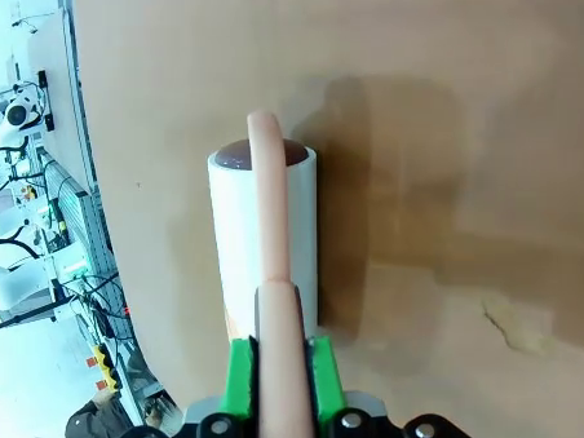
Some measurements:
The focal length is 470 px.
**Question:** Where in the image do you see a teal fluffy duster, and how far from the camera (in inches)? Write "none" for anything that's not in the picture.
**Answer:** none

**Question:** From the camera, how far is the table at (495, 98)? Write "none" for anything that's not in the picture.
**Answer:** Roughly 5.1 in.

